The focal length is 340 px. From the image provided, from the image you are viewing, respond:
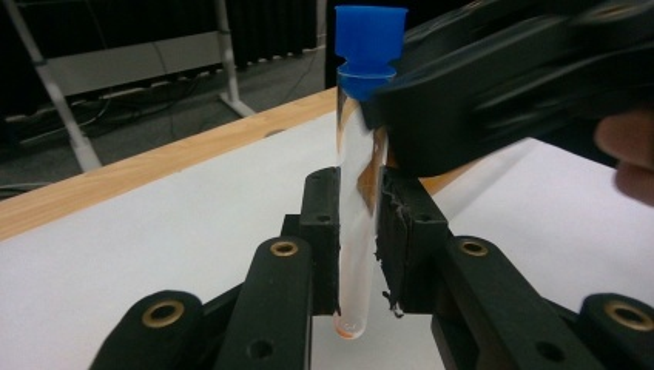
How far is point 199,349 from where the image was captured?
0.188ft

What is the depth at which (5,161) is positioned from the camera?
142.5 centimetres

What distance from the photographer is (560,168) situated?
40.8 cm

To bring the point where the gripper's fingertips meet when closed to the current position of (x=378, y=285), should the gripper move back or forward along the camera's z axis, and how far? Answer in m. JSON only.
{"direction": "forward", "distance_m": 0.157}

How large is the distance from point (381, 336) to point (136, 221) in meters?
0.246

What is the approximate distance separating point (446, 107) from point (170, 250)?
0.282 m

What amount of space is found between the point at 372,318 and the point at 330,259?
190 mm

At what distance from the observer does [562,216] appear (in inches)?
13.44

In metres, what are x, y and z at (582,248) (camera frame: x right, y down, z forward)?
(0.236, 0.059, 0.308)

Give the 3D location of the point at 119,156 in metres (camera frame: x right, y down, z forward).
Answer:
(-0.917, -0.129, 1.470)

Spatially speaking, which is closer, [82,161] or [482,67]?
[482,67]

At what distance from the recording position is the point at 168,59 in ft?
5.131

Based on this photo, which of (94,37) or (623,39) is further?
(94,37)

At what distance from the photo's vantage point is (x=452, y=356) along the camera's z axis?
6.5cm

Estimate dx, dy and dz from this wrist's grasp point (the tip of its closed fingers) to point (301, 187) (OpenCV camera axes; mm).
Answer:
(-37, -6, 251)

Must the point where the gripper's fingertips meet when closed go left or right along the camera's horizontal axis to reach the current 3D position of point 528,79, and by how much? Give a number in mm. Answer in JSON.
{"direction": "right", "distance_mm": 33}

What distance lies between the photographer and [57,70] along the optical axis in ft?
4.307

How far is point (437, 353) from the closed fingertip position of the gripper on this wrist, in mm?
172

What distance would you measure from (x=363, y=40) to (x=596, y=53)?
4.9 centimetres

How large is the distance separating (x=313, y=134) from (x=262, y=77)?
192.3cm

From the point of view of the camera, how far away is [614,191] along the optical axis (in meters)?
0.375

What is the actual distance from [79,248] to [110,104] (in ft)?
6.212

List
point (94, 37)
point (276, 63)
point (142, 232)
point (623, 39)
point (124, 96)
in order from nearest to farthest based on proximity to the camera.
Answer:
point (623, 39), point (142, 232), point (94, 37), point (124, 96), point (276, 63)

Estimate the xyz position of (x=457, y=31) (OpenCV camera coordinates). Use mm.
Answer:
(36, -43, 93)

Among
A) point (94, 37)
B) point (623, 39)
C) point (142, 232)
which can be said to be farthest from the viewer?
point (94, 37)

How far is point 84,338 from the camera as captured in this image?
0.229 metres
